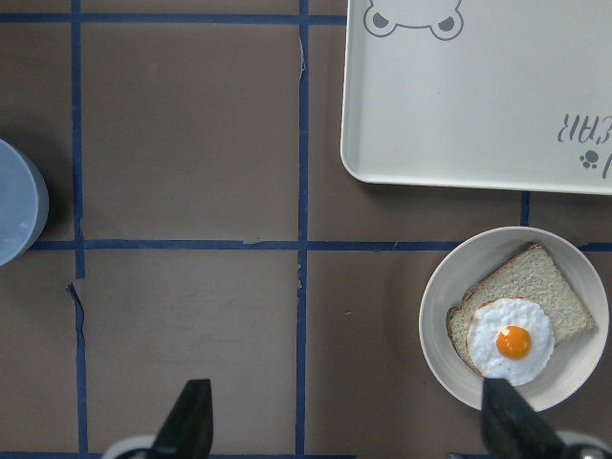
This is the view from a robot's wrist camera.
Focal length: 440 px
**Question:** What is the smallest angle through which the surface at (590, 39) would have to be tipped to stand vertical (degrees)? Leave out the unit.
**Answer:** 89

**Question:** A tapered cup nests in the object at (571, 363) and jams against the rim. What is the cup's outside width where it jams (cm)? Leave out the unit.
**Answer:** 18.4

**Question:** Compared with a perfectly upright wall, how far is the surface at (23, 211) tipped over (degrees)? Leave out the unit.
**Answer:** 84

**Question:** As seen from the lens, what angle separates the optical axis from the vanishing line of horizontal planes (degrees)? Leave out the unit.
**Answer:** 87

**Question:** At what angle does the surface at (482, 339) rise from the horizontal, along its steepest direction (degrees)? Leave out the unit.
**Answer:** 10

